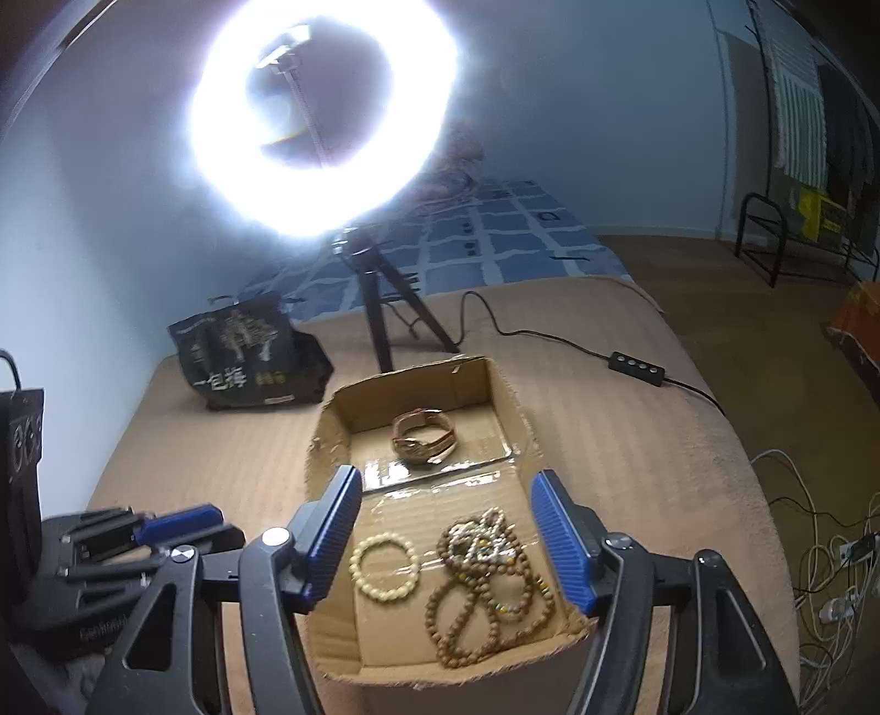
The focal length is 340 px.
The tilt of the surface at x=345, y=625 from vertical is 10°.
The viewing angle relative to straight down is 53°.
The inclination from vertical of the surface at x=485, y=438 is 90°.
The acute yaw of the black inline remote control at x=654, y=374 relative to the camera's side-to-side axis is 42°.
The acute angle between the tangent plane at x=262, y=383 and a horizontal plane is 72°.
